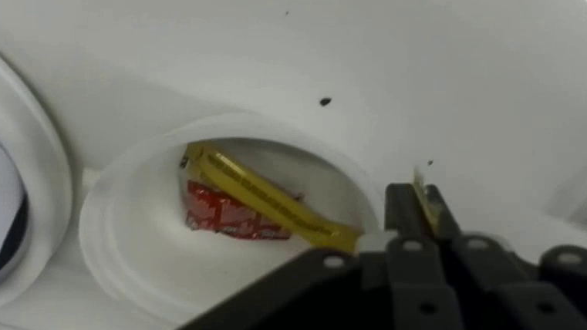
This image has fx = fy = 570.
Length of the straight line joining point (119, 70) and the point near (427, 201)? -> about 18.8 centimeters
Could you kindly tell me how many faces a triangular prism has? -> A triangular prism has five faces.
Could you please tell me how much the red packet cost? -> I'm sorry, but I can't tell its price from the photo.
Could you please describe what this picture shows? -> A black gripper reaches over a white bowl holding a yellow stick packet and a red packet, with part of another round white item at the left edge and a few dark specks on the white surface.
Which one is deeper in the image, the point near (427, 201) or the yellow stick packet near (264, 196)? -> the yellow stick packet
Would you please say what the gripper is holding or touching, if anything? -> It's hard to tell from this view.
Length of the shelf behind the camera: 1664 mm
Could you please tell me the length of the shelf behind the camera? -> The shelf behind the camera is 1664 mm long.
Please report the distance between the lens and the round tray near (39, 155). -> about 28.1 centimeters
